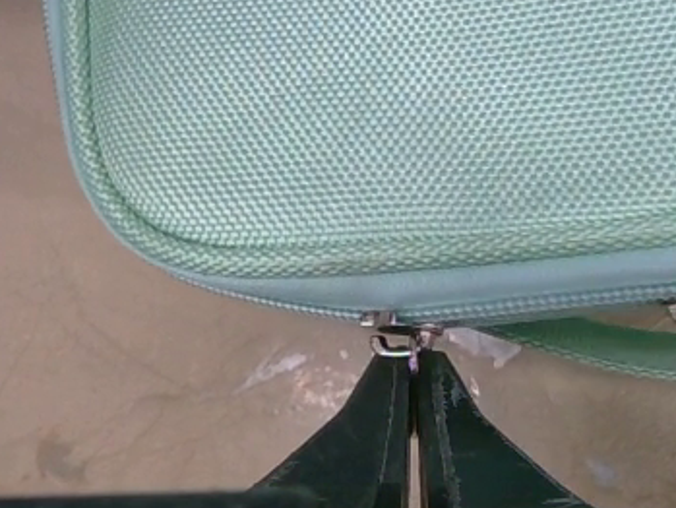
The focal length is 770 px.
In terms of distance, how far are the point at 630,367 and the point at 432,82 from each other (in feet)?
0.311

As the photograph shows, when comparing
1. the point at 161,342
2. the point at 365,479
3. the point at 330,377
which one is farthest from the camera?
the point at 161,342

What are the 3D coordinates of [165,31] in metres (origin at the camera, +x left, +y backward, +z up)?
(0.030, -0.141, 0.039)

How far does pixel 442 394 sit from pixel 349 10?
0.064m

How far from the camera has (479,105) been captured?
0.384ft

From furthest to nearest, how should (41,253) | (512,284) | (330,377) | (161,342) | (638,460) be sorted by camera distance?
(41,253) > (161,342) > (330,377) > (638,460) > (512,284)

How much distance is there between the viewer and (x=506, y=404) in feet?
0.686

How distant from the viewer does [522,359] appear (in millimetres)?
207

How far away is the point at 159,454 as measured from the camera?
0.255 m

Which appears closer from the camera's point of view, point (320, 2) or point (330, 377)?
point (320, 2)

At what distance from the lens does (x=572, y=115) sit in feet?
0.366

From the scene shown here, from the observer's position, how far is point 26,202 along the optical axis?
28.0 cm

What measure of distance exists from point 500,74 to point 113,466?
0.203m

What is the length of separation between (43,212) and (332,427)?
0.671 ft

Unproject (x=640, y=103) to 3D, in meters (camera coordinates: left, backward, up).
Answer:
(-0.044, -0.108, 0.022)

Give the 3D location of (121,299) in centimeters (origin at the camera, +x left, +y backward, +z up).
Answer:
(7.1, -26.3, -1.5)

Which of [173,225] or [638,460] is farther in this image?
[638,460]

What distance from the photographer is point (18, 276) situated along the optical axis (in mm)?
281

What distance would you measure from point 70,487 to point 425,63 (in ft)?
0.699

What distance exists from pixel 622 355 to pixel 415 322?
0.238 feet

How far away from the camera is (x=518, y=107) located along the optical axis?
115mm

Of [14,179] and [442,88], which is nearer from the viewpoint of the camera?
[442,88]

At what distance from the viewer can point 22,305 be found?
0.280 m
